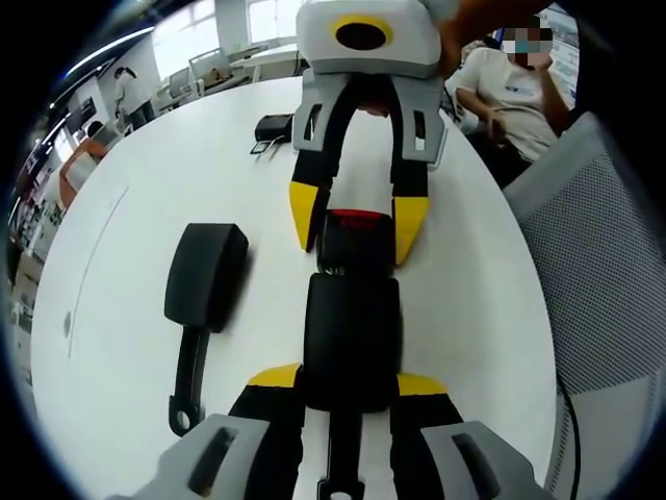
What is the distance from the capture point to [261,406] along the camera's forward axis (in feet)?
0.22

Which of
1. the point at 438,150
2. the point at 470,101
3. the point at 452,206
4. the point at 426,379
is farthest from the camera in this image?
the point at 470,101

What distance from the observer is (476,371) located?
0.397 ft

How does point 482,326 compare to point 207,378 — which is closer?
point 207,378

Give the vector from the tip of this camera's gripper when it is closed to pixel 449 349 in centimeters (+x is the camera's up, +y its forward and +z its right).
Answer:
(0.5, 1.4, 6.7)

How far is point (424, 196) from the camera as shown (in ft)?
0.42

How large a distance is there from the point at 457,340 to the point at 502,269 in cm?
8.4

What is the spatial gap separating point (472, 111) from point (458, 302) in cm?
92.1

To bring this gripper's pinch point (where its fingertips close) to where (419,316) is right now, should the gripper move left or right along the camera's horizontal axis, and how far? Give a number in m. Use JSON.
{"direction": "right", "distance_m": 0.048}

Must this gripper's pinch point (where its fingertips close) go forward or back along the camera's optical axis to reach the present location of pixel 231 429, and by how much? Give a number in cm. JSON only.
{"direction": "back", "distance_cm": 6.4}

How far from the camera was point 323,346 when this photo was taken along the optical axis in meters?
0.10

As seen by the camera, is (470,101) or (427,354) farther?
(470,101)

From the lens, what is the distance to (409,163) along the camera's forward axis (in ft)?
0.40

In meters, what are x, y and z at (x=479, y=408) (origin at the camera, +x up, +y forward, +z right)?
(-0.095, 0.108, 0.092)

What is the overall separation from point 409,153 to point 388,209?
69 millimetres

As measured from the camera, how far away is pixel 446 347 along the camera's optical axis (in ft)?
0.43

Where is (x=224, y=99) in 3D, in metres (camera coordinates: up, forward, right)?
(0.432, 0.372, -0.303)

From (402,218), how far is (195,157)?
0.30 m

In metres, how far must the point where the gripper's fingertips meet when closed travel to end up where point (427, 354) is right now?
0.05

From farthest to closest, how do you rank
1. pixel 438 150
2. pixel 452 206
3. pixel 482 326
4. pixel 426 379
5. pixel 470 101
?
pixel 470 101 → pixel 452 206 → pixel 482 326 → pixel 438 150 → pixel 426 379

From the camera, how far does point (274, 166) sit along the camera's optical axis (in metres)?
0.21

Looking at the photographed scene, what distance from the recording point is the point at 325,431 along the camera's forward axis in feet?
0.34

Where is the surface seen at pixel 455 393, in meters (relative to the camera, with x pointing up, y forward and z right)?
(-0.080, 0.115, 0.073)

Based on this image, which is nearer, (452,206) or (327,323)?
(327,323)

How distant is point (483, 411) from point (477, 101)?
3.354ft

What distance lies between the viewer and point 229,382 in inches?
4.51

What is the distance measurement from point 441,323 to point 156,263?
0.25 meters
